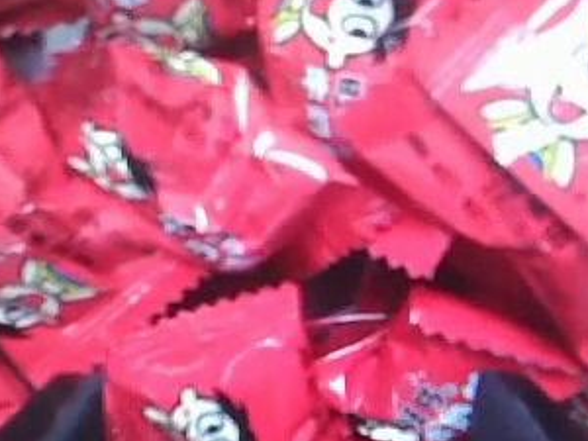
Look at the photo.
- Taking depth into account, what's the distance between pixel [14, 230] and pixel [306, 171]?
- Approximately 1.4 in
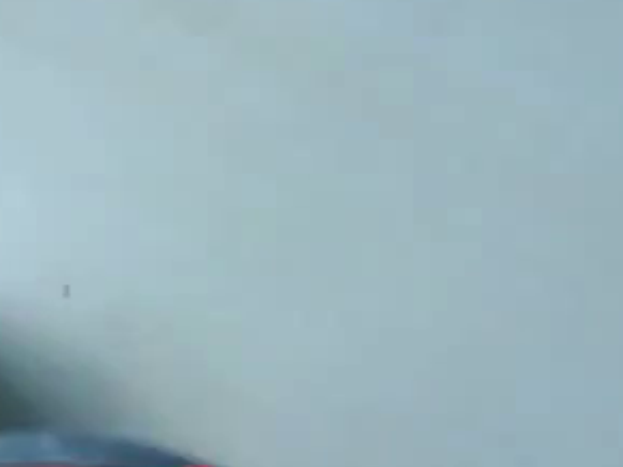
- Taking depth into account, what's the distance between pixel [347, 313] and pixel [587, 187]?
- Approximately 3.1 in
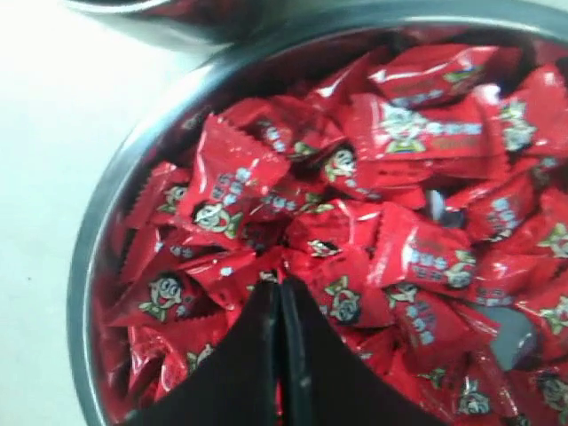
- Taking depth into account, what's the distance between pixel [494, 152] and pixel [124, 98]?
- Approximately 5.4 in
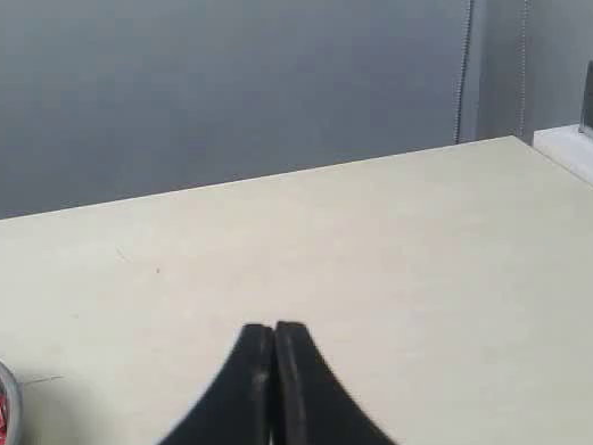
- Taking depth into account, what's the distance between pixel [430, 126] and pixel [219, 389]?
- Approximately 39.1 in
